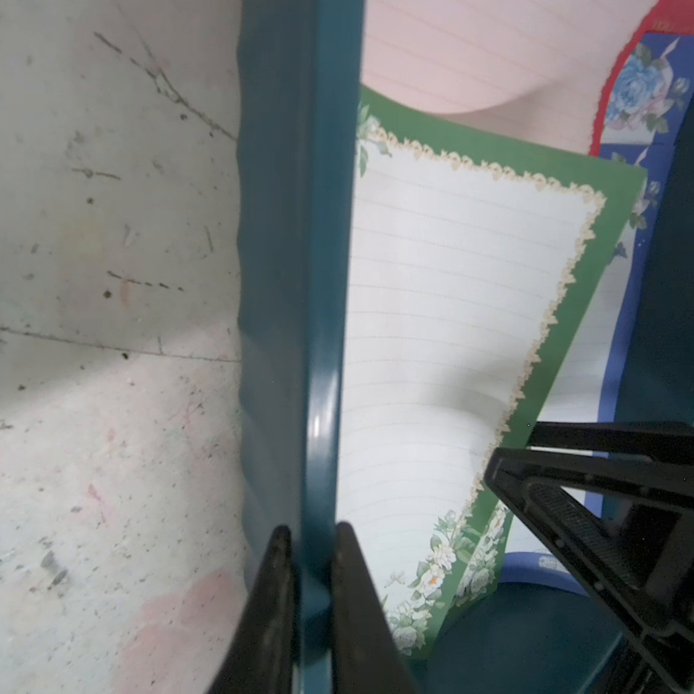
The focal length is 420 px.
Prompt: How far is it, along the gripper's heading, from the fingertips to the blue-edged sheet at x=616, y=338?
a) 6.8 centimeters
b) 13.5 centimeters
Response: b

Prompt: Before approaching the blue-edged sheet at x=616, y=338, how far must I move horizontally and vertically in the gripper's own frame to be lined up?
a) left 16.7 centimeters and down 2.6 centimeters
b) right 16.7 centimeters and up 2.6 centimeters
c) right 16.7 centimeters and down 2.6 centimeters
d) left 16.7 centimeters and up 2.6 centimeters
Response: c

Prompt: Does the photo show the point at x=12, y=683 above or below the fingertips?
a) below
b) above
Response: a

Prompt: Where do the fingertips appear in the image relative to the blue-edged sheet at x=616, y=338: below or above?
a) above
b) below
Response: b

